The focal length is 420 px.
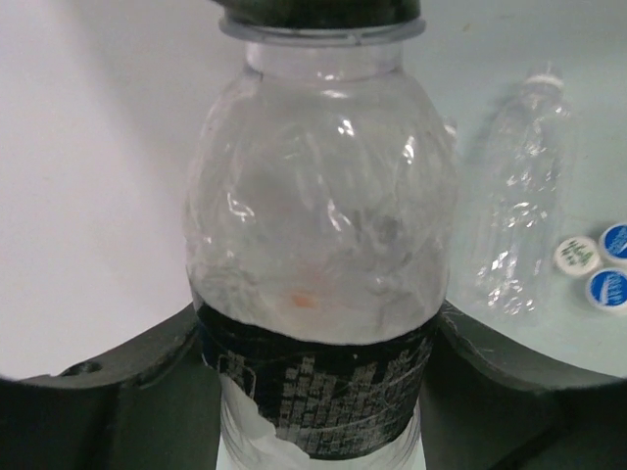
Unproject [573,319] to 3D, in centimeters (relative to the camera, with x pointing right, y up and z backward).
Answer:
(18.6, -6.1, -29.0)

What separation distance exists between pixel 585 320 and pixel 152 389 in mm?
308

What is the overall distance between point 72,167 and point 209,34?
0.265 meters

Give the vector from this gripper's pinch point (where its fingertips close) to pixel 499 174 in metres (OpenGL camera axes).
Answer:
(0.163, 0.072, -0.223)

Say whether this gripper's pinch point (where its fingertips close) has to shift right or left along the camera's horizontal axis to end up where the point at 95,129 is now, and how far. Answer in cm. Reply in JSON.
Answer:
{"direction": "left", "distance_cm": 29.5}

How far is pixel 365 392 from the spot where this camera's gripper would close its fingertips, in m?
0.067

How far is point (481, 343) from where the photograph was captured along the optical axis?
8.5 cm

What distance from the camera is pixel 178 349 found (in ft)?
0.286

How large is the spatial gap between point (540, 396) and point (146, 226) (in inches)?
26.00

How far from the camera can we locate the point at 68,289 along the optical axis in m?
0.617

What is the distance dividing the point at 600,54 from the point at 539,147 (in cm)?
9.0

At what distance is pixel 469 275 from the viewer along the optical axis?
0.361 meters

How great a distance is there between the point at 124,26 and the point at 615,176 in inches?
22.83

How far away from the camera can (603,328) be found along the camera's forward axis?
275 millimetres

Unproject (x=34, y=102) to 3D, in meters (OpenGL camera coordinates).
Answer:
(-0.344, 0.164, -0.532)

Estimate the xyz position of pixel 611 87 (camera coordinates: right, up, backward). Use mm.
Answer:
(239, 118, -324)

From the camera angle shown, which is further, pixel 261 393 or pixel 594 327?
pixel 594 327

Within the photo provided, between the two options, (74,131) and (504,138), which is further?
(74,131)

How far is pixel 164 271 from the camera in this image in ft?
2.236

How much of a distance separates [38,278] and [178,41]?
38.1 centimetres

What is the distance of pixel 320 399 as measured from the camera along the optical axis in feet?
0.272

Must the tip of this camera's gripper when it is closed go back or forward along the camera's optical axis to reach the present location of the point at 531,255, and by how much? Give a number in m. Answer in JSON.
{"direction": "forward", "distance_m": 0.178}

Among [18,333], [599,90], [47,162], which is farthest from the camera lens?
[18,333]

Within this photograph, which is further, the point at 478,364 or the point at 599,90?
the point at 599,90

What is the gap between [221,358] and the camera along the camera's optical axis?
0.283ft

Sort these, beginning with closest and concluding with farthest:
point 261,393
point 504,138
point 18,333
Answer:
point 261,393
point 504,138
point 18,333

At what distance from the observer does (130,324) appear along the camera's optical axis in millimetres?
680
